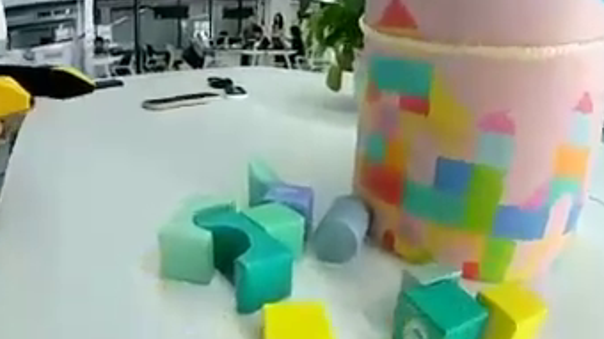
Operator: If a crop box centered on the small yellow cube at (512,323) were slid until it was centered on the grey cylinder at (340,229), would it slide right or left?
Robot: Left.
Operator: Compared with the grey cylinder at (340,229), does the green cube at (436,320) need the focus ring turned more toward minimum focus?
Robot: Yes.
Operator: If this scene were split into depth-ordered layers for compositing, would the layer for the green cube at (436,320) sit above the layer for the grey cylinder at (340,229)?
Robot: Yes.
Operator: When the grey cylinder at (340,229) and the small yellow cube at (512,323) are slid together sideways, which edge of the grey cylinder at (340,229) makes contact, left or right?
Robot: Right.
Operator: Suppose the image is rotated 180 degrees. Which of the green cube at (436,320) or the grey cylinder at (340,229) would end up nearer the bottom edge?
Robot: The grey cylinder.
